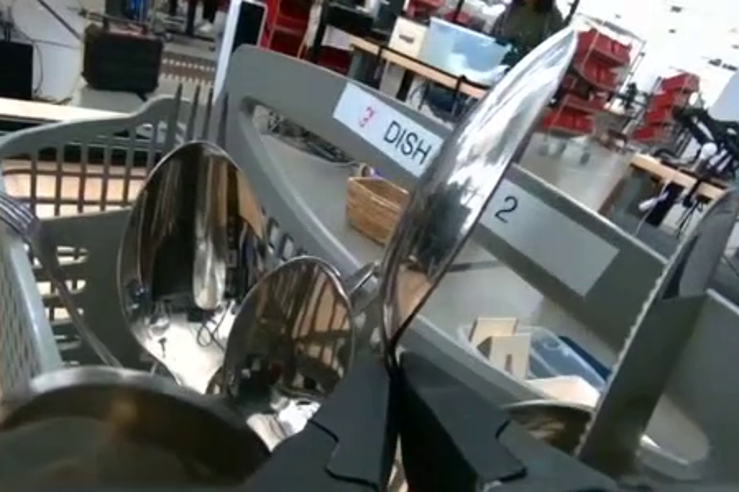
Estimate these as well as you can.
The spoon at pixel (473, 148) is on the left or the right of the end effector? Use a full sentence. From the hand's current position, the spoon at pixel (473, 148) is to the right.
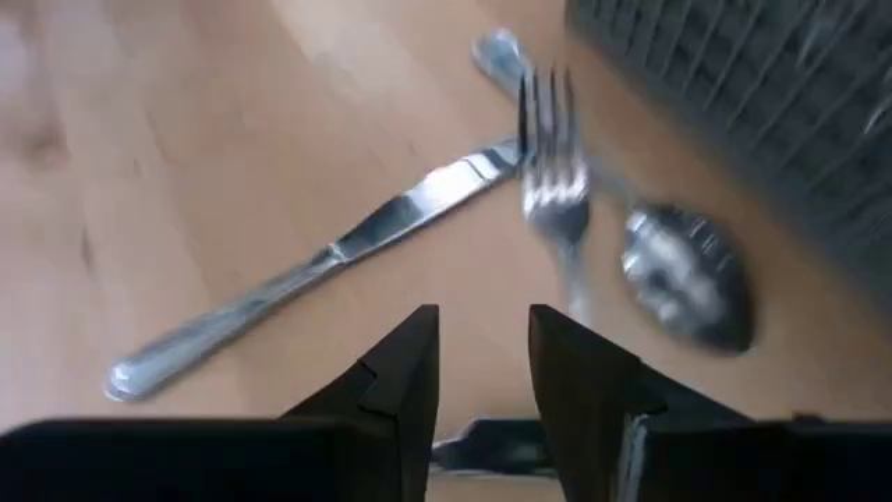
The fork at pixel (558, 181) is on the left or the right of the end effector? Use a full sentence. From the hand's current position, the fork at pixel (558, 181) is to the right.
